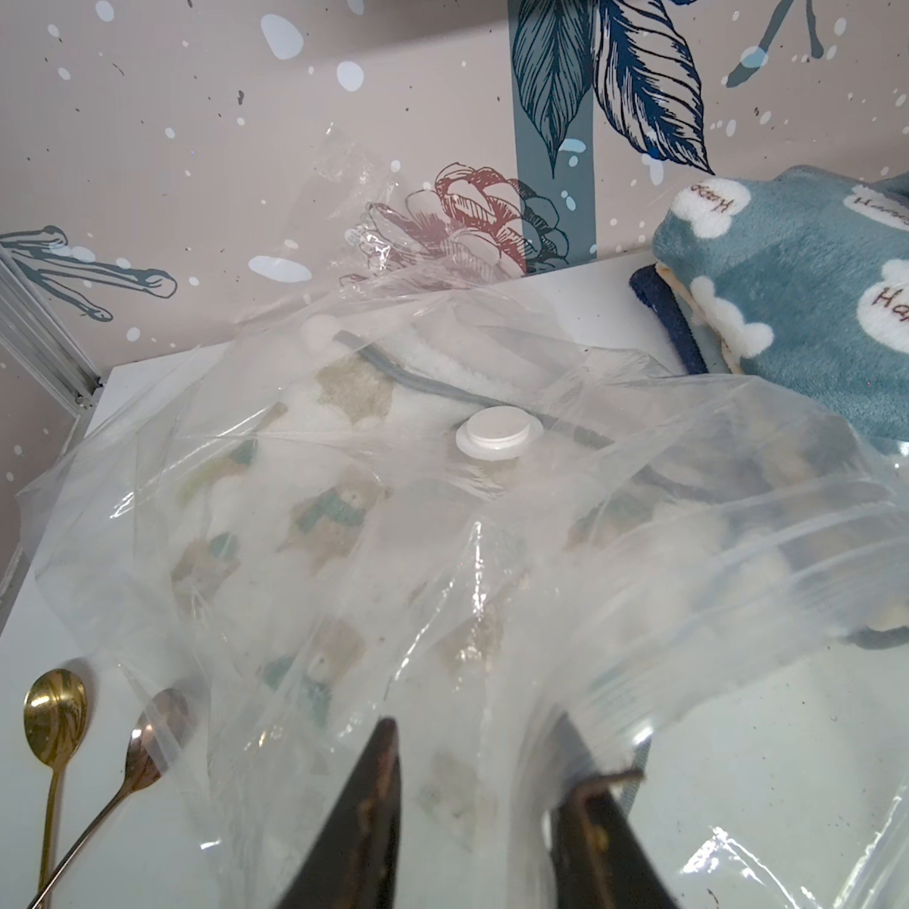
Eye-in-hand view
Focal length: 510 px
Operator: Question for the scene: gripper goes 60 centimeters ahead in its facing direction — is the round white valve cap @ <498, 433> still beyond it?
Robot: no
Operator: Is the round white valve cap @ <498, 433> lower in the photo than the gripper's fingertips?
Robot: no
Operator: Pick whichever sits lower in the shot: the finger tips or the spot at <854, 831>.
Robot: the spot at <854, 831>
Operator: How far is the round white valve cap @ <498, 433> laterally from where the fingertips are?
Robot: 23 millimeters right
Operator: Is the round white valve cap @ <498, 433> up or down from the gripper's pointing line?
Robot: down
